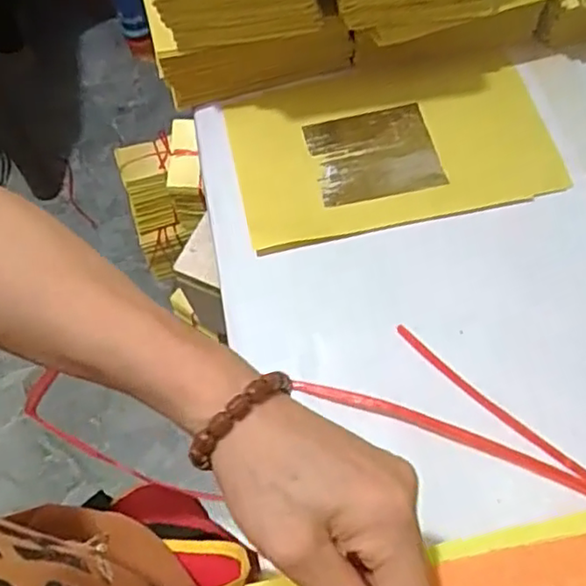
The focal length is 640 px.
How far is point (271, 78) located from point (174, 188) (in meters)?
0.654

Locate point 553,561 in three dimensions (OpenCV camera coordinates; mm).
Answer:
(113, 117, 282)

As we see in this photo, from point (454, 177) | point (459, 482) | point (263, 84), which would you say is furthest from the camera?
point (263, 84)

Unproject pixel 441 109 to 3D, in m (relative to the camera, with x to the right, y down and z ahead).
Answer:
(0.127, -0.158, 0.555)

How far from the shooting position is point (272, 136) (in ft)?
1.803

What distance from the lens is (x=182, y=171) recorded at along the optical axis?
1.200 m

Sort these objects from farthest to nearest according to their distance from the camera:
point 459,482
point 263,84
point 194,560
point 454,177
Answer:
point 263,84 → point 454,177 → point 459,482 → point 194,560

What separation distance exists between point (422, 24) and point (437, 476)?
0.356 m

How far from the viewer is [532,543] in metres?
0.286

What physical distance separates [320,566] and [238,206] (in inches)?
12.47

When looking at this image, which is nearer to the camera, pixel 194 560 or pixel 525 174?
pixel 194 560

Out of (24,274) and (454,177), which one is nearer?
(24,274)

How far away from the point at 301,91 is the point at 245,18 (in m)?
0.098

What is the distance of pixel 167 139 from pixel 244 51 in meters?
0.843

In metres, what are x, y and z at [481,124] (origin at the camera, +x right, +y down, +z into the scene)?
(0.159, -0.142, 0.546)

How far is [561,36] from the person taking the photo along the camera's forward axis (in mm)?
585

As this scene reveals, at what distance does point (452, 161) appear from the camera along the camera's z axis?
20.75 inches

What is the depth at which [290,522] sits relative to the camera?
9.05 inches

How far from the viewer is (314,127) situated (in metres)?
0.554

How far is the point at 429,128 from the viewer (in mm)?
548

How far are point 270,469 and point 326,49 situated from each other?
1.363ft

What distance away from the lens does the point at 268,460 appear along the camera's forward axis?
9.37 inches

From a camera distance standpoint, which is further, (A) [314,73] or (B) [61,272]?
(A) [314,73]
